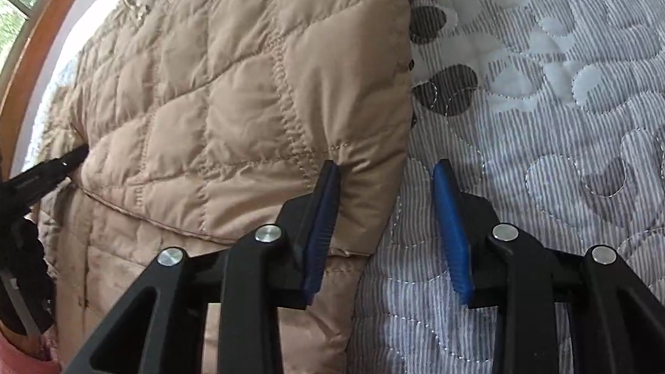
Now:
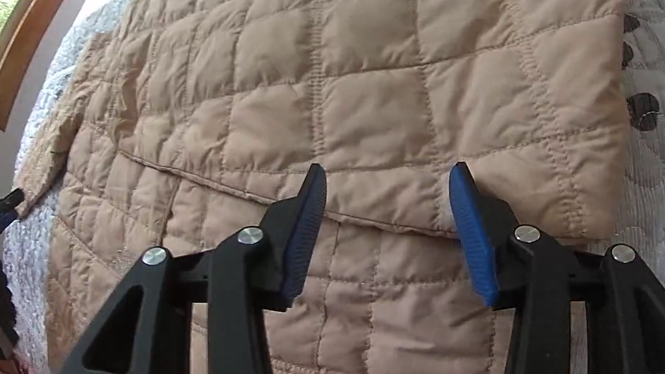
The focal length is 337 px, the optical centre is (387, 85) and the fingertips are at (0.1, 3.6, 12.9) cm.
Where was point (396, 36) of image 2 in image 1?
[194, 60]
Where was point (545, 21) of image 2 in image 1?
[295, 19]
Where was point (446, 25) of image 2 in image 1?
[220, 38]
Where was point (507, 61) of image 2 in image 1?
[260, 70]
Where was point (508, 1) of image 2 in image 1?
out of view
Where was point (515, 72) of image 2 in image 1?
[266, 83]
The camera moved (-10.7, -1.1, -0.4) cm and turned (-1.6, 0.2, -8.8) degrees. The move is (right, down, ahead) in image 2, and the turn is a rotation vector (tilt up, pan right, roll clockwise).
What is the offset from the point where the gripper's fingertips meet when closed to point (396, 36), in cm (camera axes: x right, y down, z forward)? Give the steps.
Match in image 1: (194, 60)
Lens distortion: too large to triangulate
Depth ~ 16.4 cm
Right of the camera = (x - centre x) * depth / focal length = (396 - 387) * 16.4 / 337 = 0.4 cm
Down from the camera = (y - centre y) * depth / focal length = (36 - 85) * 16.4 / 337 = -2.4 cm
Offset = (right, down, depth) - fingertips = (0.4, -2.4, 16.4) - (0.1, 3.6, 12.9) = (0.3, -6.0, 3.5) cm
Between the fingers? no
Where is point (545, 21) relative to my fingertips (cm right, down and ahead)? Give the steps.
Match in image 1: (295, 19)
Lens distortion: too large to triangulate
Depth ~ 14.2 cm
Right of the camera ~ 7.4 cm
Down from the camera ~ -3.0 cm
Offset = (right, down, depth) - fingertips = (7.4, -3.0, 14.2) - (0.1, 3.6, 12.9) = (7.3, -6.6, 1.3) cm
Between the fingers? no
